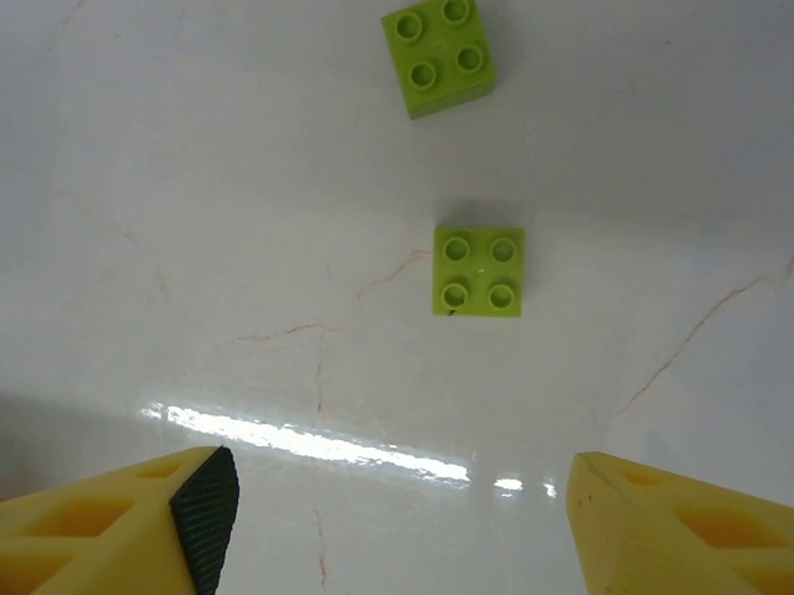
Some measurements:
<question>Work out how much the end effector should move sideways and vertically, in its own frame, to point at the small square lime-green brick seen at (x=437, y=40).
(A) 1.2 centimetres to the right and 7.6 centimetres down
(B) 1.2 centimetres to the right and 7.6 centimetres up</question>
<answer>B</answer>
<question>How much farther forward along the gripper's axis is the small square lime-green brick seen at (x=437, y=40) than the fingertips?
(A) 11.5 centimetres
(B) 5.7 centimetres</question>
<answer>A</answer>
